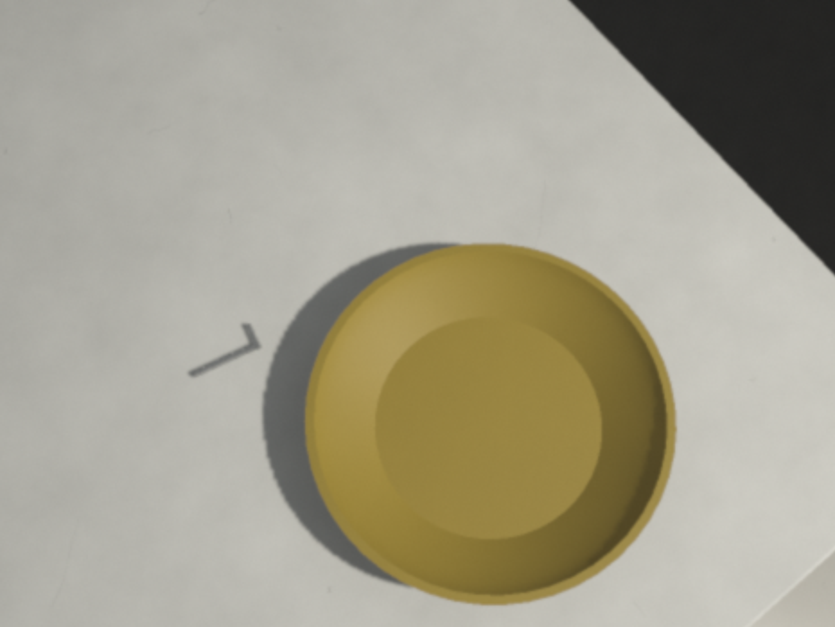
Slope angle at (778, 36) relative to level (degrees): 90
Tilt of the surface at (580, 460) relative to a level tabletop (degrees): 0
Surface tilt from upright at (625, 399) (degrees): 55
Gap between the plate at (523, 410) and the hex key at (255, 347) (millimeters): 43
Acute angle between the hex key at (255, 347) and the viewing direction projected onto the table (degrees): 66
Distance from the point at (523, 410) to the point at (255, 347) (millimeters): 147
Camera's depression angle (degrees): 70
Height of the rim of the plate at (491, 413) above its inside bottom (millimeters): 23
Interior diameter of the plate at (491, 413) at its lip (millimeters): 178
